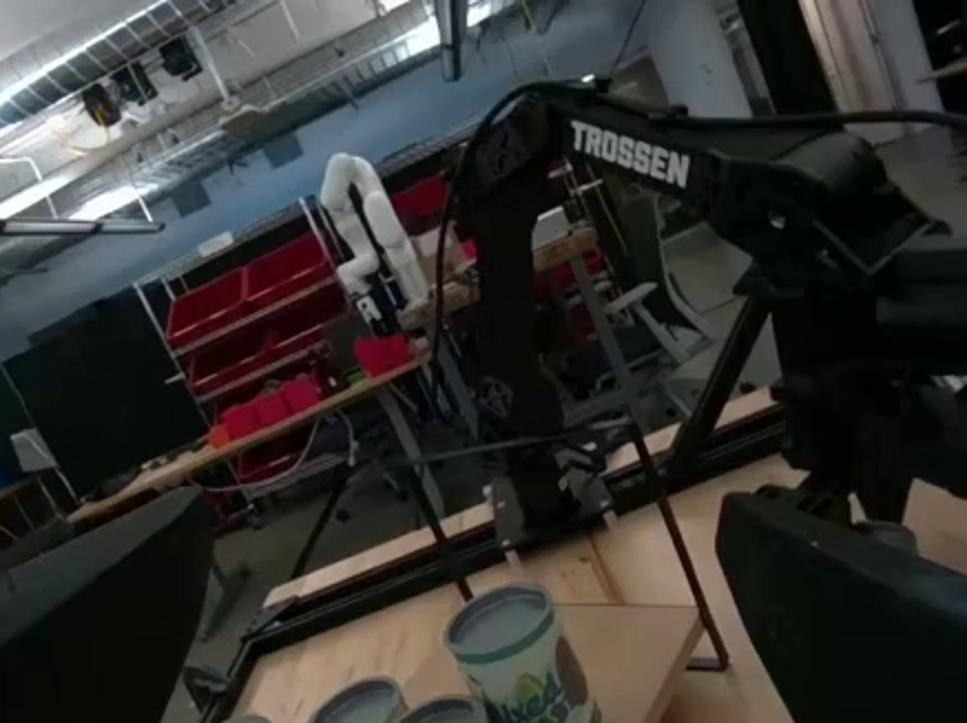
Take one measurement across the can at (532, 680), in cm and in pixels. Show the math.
True span ≈ 5.5 cm
Opposite edges: (486, 703), (575, 659)
Apparent span = sqrt((575 - 486)^2 + (703 - 659)^2) = 99 px
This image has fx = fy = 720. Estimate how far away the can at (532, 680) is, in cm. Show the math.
Distance = focal length * true span / apparent span = 720 * 5.5 / 99 = 40.0 cm
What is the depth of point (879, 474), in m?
0.42
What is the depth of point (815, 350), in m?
0.41
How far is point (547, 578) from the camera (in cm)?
69.4
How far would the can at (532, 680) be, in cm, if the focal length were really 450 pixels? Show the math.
Distance = focal length * true span / apparent span = 450 * 5.5 / 99 = 25.0 cm
